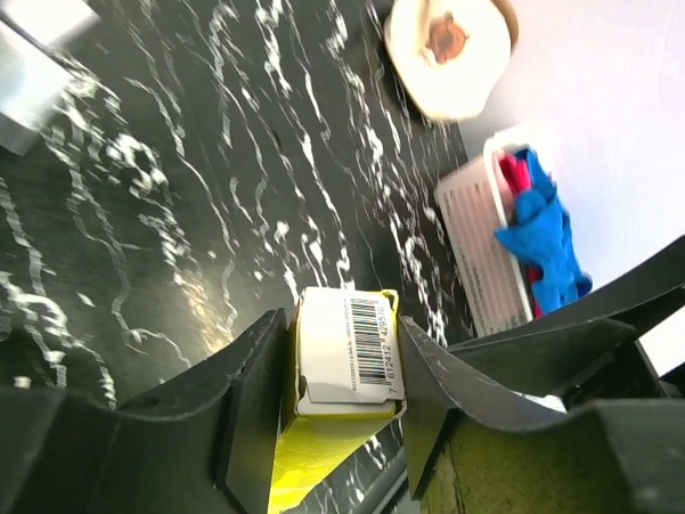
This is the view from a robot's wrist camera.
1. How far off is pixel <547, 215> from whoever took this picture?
Approx. 556 millimeters
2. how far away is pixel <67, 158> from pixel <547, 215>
Approx. 512 millimeters
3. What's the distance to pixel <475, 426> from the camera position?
Approx. 61 millimeters
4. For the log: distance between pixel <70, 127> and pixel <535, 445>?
Approx. 349 millimeters
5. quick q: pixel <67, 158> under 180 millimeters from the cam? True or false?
False
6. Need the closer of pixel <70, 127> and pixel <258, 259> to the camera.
Pixel <70, 127>
